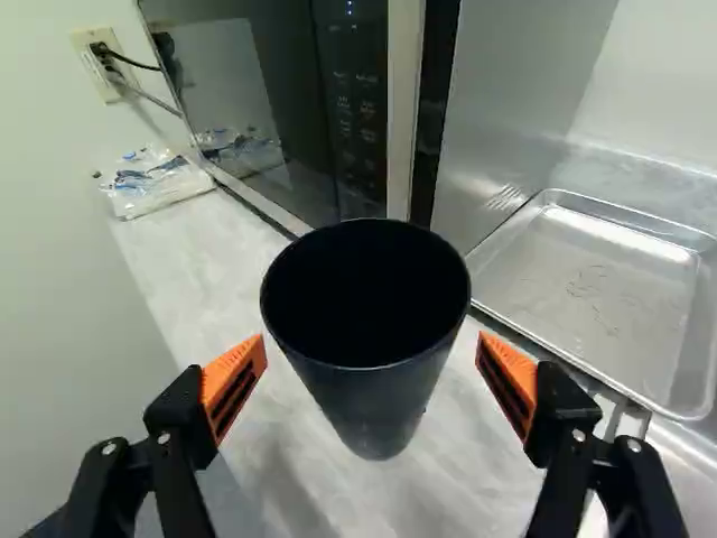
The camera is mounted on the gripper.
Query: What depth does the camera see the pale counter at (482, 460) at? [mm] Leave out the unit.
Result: 209
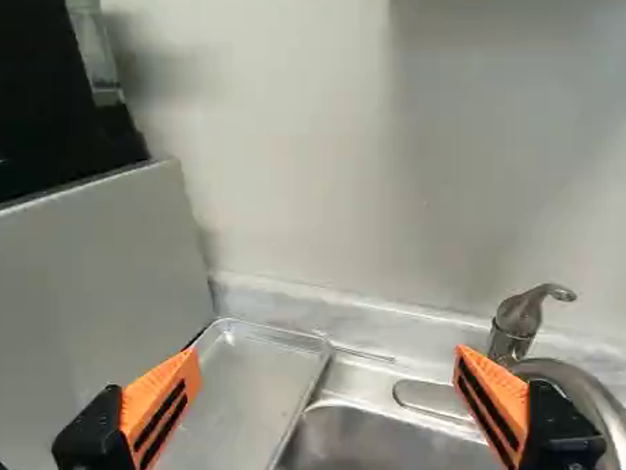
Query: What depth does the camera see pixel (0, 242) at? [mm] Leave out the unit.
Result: 296
